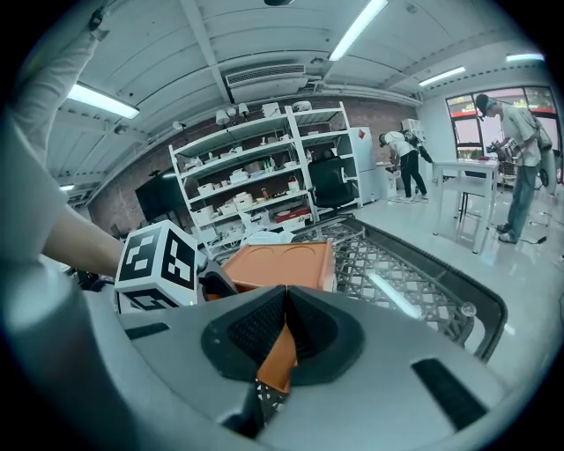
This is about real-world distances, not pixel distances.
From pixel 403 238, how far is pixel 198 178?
11.370 ft

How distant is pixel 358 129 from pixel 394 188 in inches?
61.83

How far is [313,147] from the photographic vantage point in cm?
250.3

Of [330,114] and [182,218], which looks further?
[182,218]

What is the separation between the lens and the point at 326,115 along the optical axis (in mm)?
2003

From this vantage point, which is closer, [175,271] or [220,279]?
[175,271]

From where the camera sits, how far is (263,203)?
2099 mm

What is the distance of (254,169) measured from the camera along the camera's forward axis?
7.065 ft

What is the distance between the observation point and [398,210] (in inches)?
72.06

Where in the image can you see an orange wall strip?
[278,353]

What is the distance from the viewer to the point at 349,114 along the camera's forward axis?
7.918ft

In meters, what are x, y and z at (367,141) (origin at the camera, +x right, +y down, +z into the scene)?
(1.582, -1.553, 2.062)

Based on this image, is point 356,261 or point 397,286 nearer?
point 397,286

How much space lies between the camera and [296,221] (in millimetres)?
2268

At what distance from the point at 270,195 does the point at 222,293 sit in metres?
2.472

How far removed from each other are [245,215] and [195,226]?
1.543m

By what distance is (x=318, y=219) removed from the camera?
2279 millimetres

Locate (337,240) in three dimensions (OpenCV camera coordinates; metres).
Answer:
(0.181, 0.062, 0.433)
